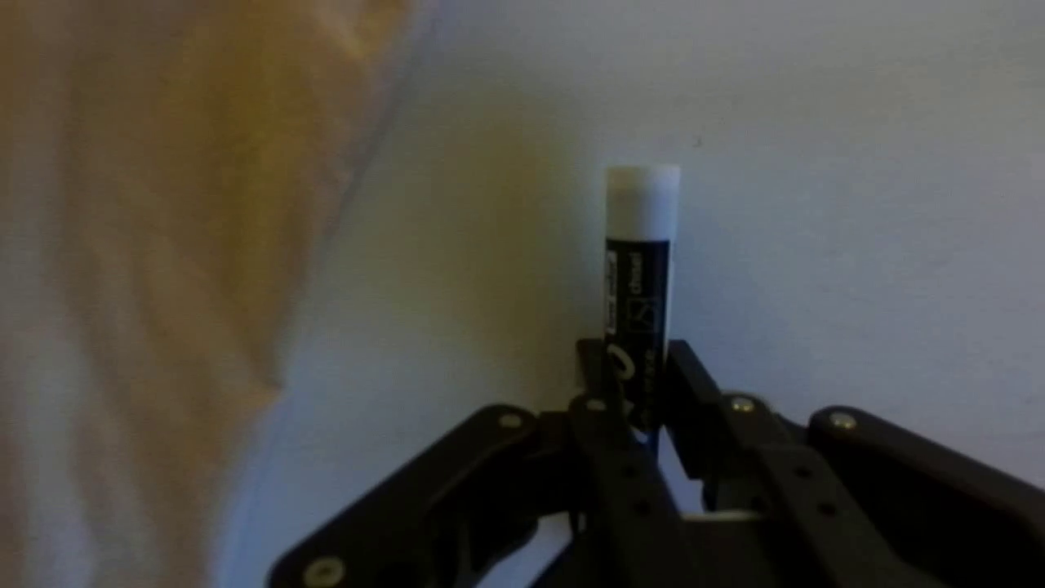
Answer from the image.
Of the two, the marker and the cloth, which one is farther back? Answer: the cloth
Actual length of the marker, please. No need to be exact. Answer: 7 centimetres
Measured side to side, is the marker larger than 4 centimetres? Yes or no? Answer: no
